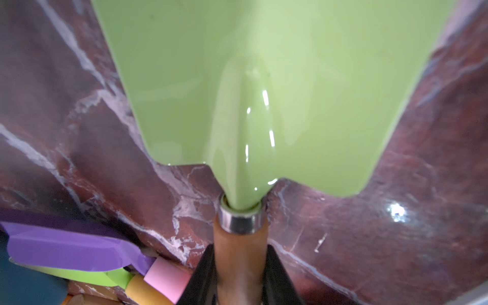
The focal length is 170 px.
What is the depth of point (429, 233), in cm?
7.9
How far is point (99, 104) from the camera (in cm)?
7.5
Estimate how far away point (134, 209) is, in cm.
11.3
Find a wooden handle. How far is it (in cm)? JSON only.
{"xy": [248, 263], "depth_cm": 6.9}
